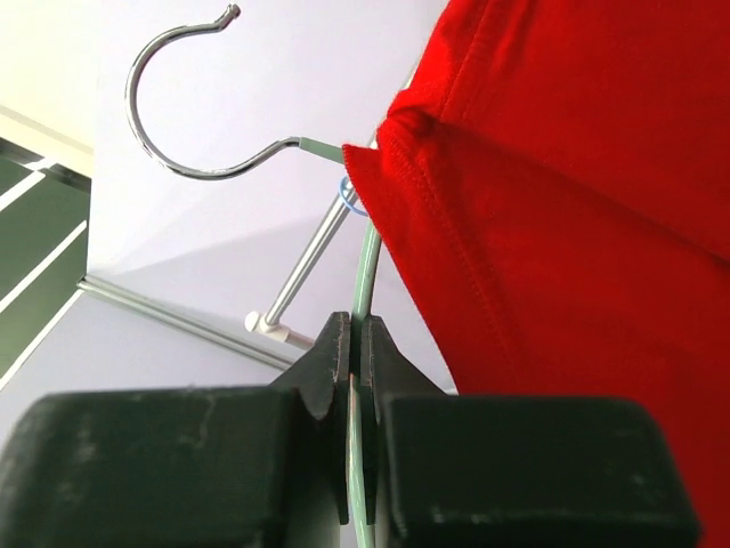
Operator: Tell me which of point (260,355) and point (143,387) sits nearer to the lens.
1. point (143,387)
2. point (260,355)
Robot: 1
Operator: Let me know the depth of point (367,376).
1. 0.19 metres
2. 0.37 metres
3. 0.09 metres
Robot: 3
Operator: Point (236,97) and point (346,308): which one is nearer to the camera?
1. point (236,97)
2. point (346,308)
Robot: 1
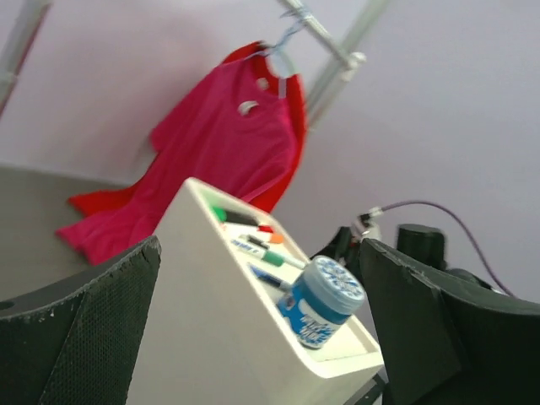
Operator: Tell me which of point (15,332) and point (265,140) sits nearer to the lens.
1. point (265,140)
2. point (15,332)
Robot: 2
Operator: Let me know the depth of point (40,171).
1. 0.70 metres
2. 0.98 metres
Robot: 1
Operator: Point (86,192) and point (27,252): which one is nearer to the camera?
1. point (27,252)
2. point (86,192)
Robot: 1
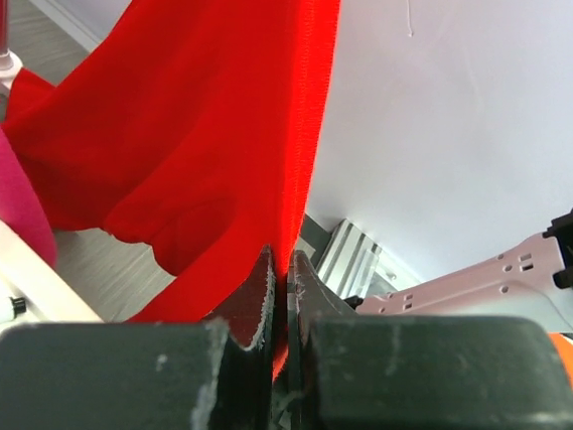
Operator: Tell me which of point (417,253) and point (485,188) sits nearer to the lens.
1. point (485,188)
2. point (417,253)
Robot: 1
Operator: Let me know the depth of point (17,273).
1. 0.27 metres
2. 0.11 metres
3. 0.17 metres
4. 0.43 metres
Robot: 3
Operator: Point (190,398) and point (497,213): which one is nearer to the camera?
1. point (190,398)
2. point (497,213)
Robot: 1
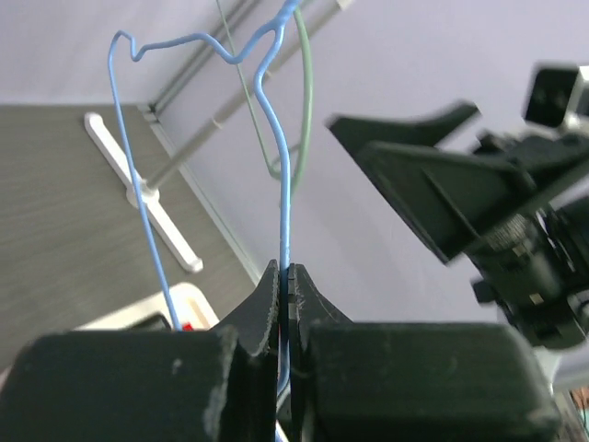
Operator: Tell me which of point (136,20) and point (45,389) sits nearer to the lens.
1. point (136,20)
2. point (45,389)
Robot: 2
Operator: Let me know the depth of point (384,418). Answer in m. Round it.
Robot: 0.03 metres.
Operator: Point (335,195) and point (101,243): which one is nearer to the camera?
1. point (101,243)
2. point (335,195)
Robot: 1
